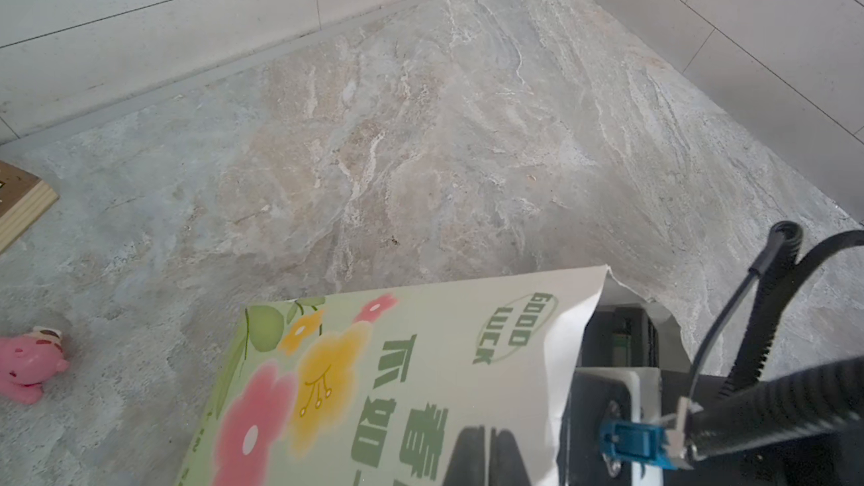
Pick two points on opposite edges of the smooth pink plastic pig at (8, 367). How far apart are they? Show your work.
Real size ≈ 4.2 cm
Endpoints: (4, 337), (14, 399)
Size in pixels = √((14 - 4)² + (399 - 337)²) = 63 px
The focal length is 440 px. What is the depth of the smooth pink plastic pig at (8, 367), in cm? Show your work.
Depth = focal length × real size / size in pixels = 440 × 4.2 / 63 = 29.3 cm
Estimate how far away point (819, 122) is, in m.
0.64
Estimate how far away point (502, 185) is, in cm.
50.6
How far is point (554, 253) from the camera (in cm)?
47.4
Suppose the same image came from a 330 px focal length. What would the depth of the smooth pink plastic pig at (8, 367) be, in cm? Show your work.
Depth = focal length × real size / size in pixels = 330 × 4.2 / 63 = 22.0 cm
